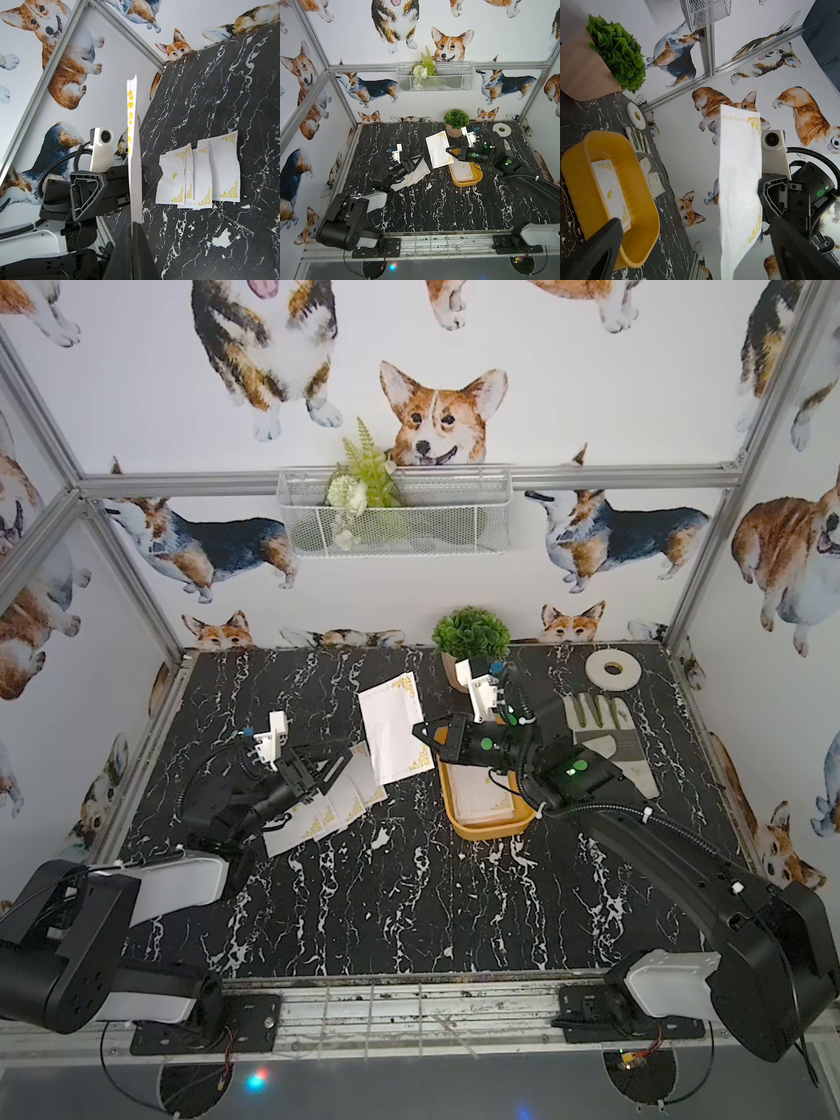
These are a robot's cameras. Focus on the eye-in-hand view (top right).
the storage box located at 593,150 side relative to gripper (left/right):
Left.
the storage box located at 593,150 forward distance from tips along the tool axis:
22.9 centimetres.
